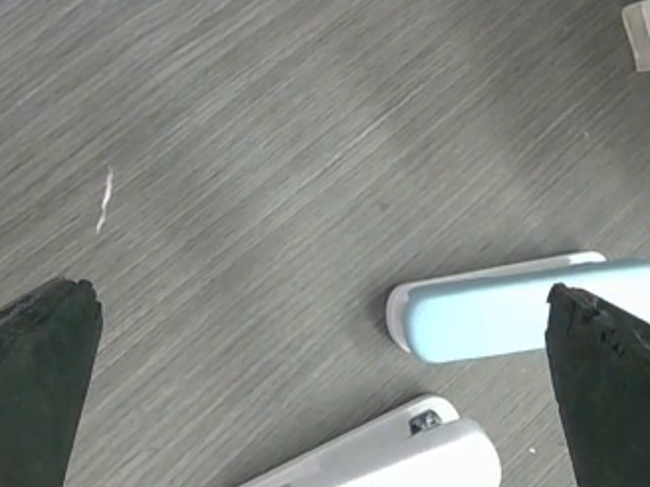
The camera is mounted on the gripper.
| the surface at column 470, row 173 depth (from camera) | 34 centimeters |
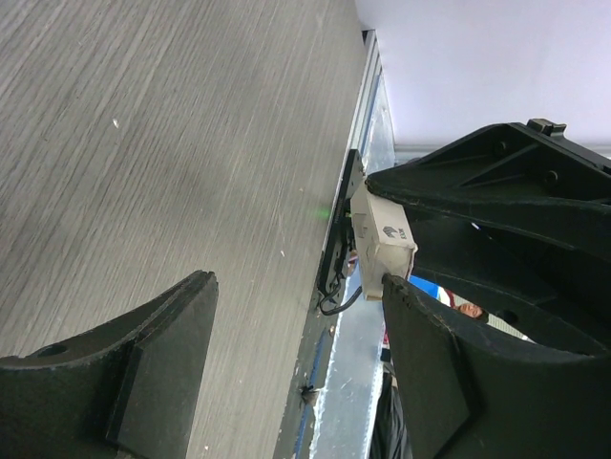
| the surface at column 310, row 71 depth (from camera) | 36 centimeters |
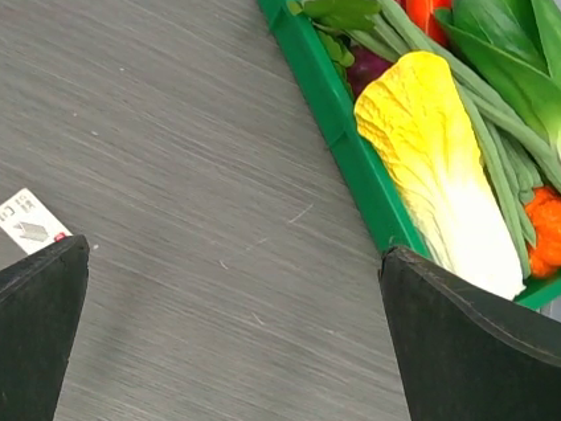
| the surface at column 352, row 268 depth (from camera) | 43 centimeters |
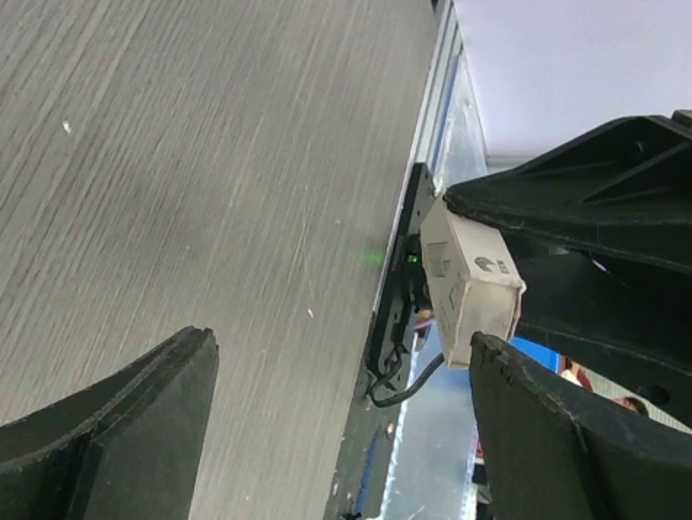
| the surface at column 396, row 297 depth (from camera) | 47 centimeters |
